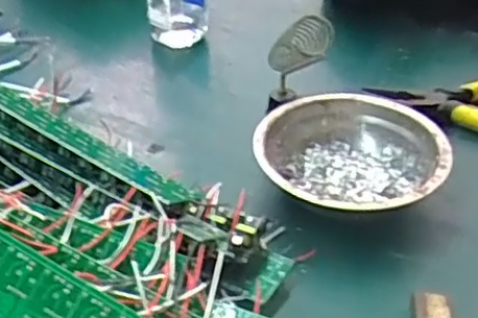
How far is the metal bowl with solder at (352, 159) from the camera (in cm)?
47.9
